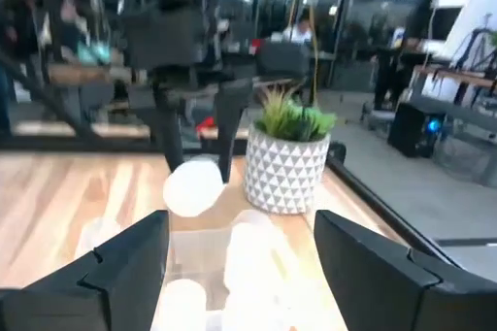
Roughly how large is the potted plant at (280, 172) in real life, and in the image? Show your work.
True size ≈ 17.4 cm
Edges: (271, 211), (297, 104)
Size in pixels = √((297 - 271)² + (211 - 104)²) = 110 px
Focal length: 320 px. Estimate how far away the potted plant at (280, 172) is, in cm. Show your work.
Depth = focal length · true size / size in pixels = 320 · 17.4 / 110 = 50.6 cm
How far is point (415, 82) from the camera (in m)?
3.34
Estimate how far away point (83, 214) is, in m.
0.48
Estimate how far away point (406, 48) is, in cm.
337.6
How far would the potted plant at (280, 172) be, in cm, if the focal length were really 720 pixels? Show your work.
Depth = focal length · true size / size in pixels = 720 · 17.4 / 110 = 113.9 cm
